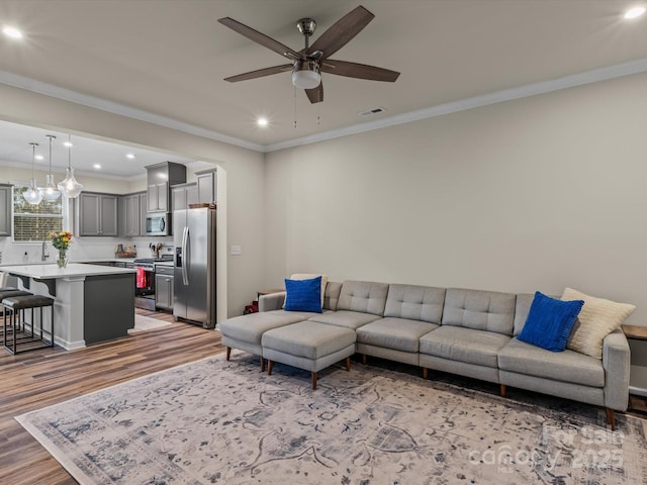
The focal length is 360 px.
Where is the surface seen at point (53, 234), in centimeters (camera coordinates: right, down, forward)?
(-401, -11, 532)

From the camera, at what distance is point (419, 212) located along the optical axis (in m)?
4.34

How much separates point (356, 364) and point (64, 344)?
366cm

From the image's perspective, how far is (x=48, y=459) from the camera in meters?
2.23

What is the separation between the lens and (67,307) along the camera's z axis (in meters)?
4.46

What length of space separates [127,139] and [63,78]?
87 cm

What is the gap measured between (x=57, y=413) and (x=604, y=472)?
12.4ft

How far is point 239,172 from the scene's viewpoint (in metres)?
5.47

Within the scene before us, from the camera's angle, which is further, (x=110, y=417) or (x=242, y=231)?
(x=242, y=231)

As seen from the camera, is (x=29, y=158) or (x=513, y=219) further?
(x=29, y=158)

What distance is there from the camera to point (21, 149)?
20.1 feet

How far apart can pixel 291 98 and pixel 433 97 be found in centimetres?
152

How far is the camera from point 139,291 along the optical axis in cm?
725

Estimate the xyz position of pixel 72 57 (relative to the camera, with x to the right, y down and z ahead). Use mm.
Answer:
(-2080, -1536, 2971)

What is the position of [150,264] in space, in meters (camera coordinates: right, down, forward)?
(-3.44, 0.43, 7.12)

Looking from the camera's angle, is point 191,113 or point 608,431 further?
point 191,113

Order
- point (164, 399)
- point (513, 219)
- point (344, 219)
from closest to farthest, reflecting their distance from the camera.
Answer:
1. point (164, 399)
2. point (513, 219)
3. point (344, 219)

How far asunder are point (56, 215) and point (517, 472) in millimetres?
9299

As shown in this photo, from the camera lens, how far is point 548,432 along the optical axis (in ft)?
8.26

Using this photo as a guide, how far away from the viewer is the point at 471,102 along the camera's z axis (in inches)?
154

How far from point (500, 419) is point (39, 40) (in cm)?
452

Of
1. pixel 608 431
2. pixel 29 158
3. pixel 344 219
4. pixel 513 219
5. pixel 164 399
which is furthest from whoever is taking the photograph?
pixel 29 158

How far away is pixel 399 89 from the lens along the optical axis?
366 cm
